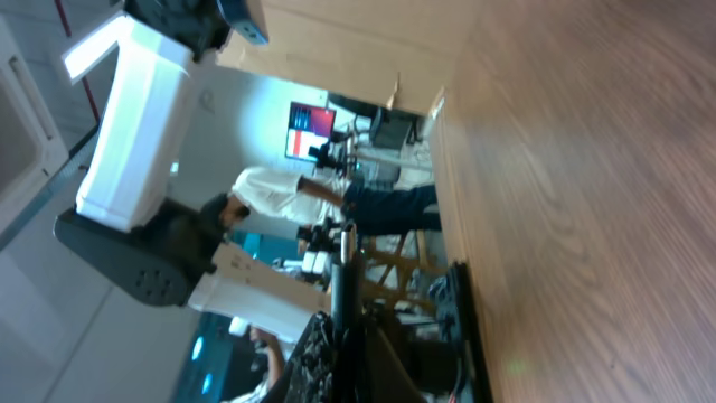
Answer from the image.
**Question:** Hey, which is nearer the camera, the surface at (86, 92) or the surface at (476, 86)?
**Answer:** surface at (476, 86)

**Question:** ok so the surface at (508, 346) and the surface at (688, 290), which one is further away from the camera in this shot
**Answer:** surface at (508, 346)

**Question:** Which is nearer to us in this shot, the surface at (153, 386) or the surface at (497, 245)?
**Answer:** surface at (497, 245)

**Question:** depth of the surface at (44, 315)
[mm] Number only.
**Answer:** 3191

